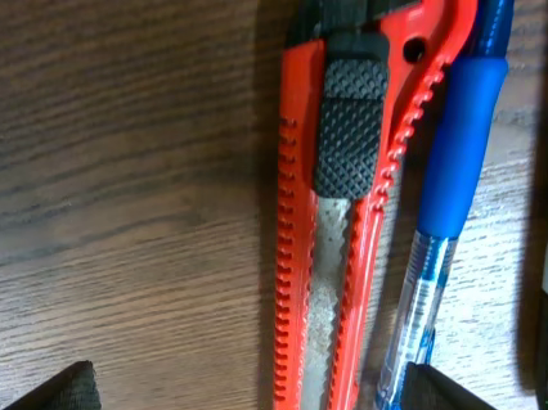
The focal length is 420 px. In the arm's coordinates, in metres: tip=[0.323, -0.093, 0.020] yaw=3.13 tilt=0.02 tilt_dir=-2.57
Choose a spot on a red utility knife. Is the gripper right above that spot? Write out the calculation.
Red utility knife: at (369, 46)
Going straight down, the gripper lands at: (251, 305)
Error right in the picture ≈ 0.023 m
Error up in the picture ≈ 0.070 m
Picture right, in the arm's axes = (cos(yaw), sin(yaw)) = (cos(3.13), sin(3.13)) = (-1.000, 0.012)
Picture up, in the arm's axes = (-sin(yaw), cos(yaw)) = (-0.012, -1.000)
Move = error right * picture right + error up * picture up = 0.023 * (-1.000, 0.012) + 0.070 * (-0.012, -1.000) = (-0.024, -0.070) m
New position = tip + move = (0.323, -0.093) + (-0.024, -0.070) = (0.299, -0.163) m
Length of the move = sqrt((-0.024)^2 + (-0.070)^2) = 0.074 m
Lined up (within 0.02 m)? 0.074 >= 0.02, so no
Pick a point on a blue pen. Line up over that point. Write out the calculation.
Blue pen: at (479, 71)
Going straight down, the gripper lands at: (251, 305)
Error right in the picture ≈ 0.047 m
Error up in the picture ≈ 0.067 m
Picture right, in the arm's axes = (cos(yaw), sin(yaw)) = (cos(3.13), sin(3.13)) = (-1.000, 0.012)
Picture up, in the arm's axes = (-sin(yaw), cos(yaw)) = (-0.012, -1.000)
Move = error right * picture right + error up * picture up = 0.047 * (-1.000, 0.012) + 0.067 * (-0.012, -1.000) = (-0.048, -0.066) m
New position = tip + move = (0.323, -0.093) + (-0.048, -0.066) = (0.275, -0.159) m
Length of the move = sqrt((-0.048)^2 + (-0.066)^2) = 0.082 m
Lined up before the move (within 0.02 m)? 0.082 >= 0.02, so no
